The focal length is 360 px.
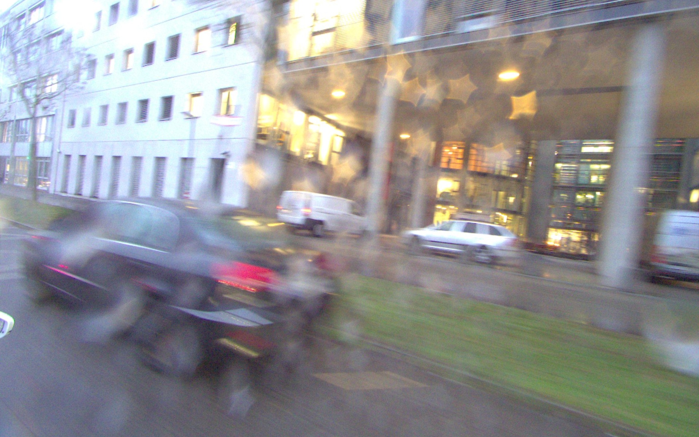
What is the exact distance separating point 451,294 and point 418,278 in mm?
1589

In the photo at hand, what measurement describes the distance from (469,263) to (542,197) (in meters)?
33.9

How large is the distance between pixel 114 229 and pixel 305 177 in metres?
19.1

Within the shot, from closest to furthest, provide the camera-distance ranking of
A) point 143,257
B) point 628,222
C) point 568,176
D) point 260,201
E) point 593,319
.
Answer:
point 143,257
point 593,319
point 628,222
point 260,201
point 568,176

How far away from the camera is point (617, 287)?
9.92 metres

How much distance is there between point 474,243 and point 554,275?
266 cm

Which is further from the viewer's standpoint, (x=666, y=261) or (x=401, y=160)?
(x=401, y=160)

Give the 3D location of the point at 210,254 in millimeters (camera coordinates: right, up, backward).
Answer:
(-1160, -210, -2970)

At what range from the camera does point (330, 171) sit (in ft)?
79.8

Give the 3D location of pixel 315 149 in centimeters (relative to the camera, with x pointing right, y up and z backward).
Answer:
(-231, 485, -2315)

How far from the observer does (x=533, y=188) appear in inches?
1604

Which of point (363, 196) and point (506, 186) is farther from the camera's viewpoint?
point (506, 186)

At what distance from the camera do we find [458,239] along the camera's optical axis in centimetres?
1311

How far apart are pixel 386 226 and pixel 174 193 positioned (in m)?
17.7

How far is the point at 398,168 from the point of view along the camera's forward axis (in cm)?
3291

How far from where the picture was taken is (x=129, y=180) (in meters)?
23.1

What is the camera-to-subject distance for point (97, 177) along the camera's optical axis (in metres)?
26.0

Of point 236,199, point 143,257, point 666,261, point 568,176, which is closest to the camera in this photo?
point 143,257

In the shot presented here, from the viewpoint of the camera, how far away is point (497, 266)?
12.2 meters

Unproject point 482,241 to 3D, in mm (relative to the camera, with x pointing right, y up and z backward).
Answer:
(4640, -468, -12687)

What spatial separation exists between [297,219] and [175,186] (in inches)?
359

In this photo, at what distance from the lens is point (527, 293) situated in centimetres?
752

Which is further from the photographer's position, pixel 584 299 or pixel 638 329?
pixel 584 299
